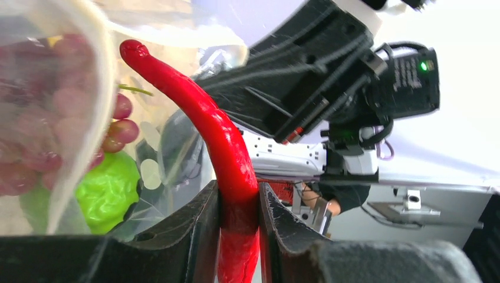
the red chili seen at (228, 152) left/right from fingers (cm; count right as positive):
-0.4
